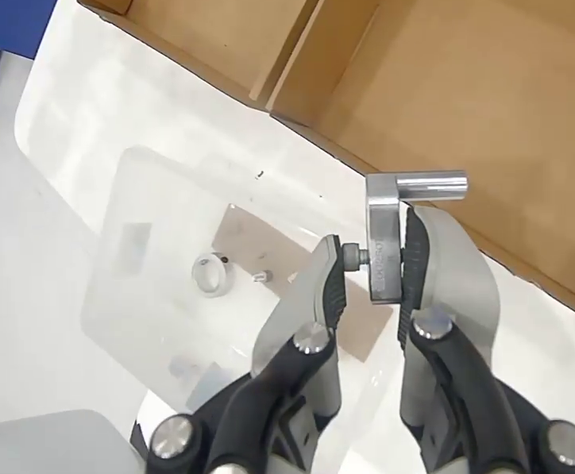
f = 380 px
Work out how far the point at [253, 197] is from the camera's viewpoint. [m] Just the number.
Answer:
0.423
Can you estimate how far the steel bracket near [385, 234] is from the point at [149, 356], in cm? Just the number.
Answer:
34.9
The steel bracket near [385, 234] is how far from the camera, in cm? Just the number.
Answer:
12.2
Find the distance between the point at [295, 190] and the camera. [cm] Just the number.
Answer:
39.4
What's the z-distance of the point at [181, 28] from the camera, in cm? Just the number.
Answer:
47.6
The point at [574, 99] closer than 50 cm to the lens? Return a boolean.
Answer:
True
